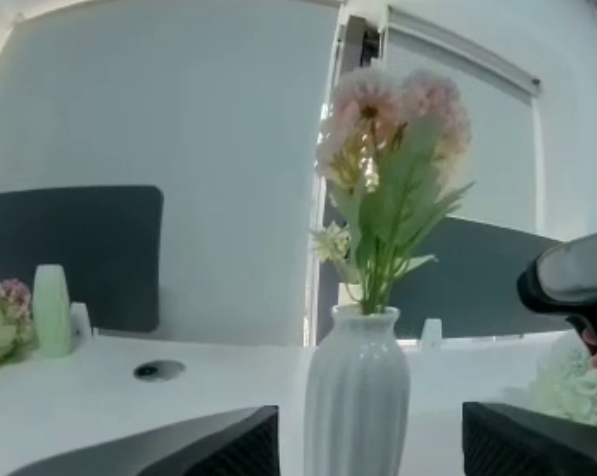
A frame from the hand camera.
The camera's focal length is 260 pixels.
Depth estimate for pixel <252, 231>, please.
~607 mm
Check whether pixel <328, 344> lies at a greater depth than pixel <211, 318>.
no
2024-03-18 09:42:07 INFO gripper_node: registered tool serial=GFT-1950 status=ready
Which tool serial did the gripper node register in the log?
The registered tool serial is GFT-1950.
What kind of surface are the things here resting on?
They are resting on a smooth white tabletop.
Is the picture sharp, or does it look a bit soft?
The picture looks bright but somewhat soft and hazy.
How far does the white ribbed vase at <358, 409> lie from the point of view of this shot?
~104 mm
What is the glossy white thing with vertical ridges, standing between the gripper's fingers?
A vase
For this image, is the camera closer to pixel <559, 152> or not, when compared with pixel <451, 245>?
no
